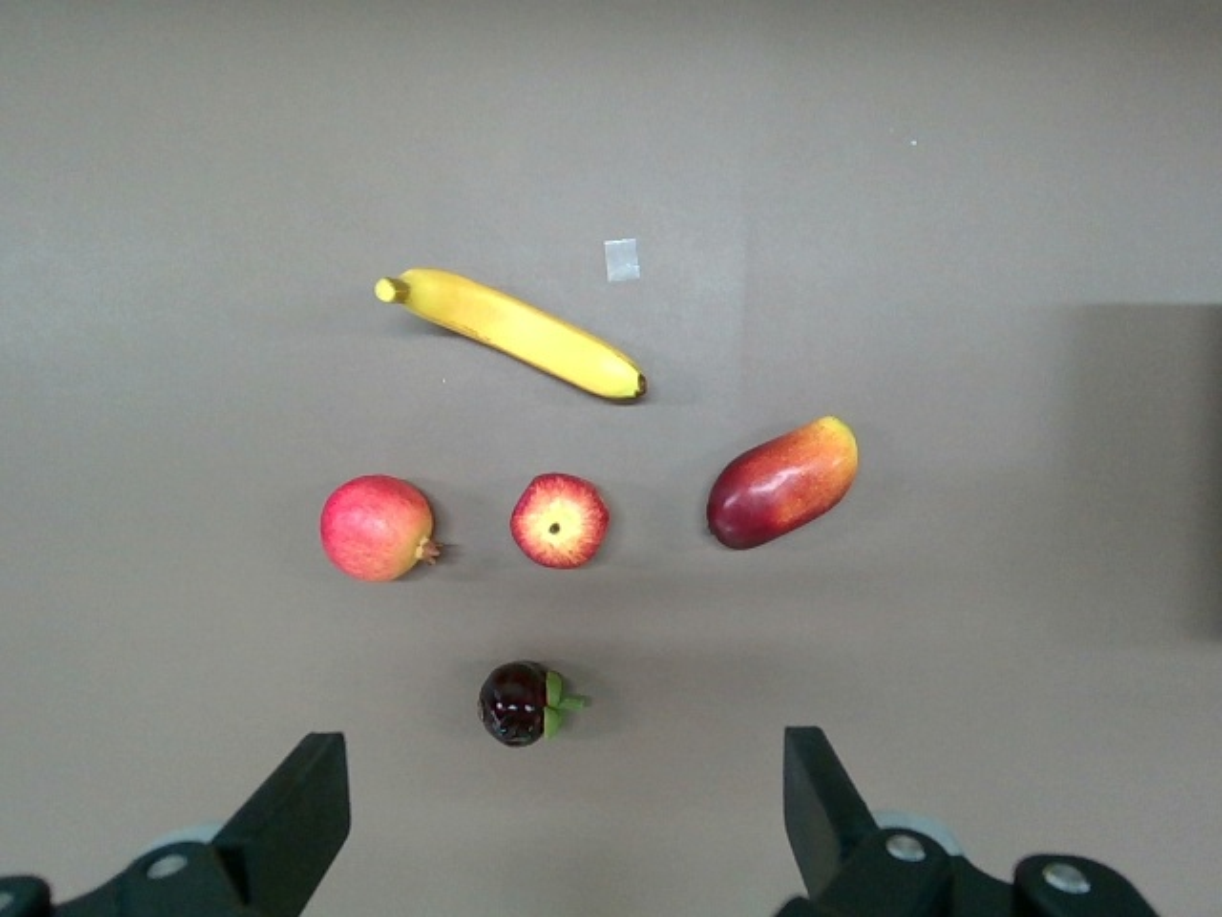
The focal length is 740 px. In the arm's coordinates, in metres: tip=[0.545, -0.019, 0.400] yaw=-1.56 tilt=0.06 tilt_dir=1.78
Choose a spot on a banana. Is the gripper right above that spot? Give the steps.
Banana: at (516, 331)
Going straight down, the gripper lands at: (633, 495)
Offset right in the picture ≈ -0.079 m
Offset up in the picture ≈ 0.123 m
Picture right, in the arm's axes = (cos(yaw), sin(yaw)) = (cos(-1.56), sin(-1.56)) = (0.011, -1.000)
Picture up, in the arm's axes = (-sin(yaw), cos(yaw)) = (1.000, 0.011)
Move = offset right * picture right + offset up * picture up = -0.079 * (0.011, -1.000) + 0.123 * (1.000, 0.011) = (0.122, 0.080) m
Goal = tip + move = (0.545, -0.019) + (0.122, 0.080) = (0.667, 0.061) m
Length of the move = sqrt(0.122^2 + 0.080^2) = 0.146 m
Lined up (within 0.02 m)? 0.146 >= 0.02, so no
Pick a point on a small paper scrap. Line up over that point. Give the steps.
Small paper scrap: at (621, 260)
Going straight down, the gripper lands at: (633, 495)
Offset right in the picture ≈ -0.005 m
Offset up in the picture ≈ 0.176 m
Picture right, in the arm's axes = (cos(yaw), sin(yaw)) = (cos(-1.56), sin(-1.56)) = (0.011, -1.000)
Picture up, in the arm's axes = (-sin(yaw), cos(yaw)) = (1.000, 0.011)
Move = offset right * picture right + offset up * picture up = -0.005 * (0.011, -1.000) + 0.176 * (1.000, 0.011) = (0.176, 0.007) m
Goal = tip + move = (0.545, -0.019) + (0.176, 0.007) = (0.721, -0.012) m
Length of the move = sqrt(0.176^2 + 0.007^2) = 0.176 m
Already lined up (within 0.02 m)? 0.176 >= 0.02, so no
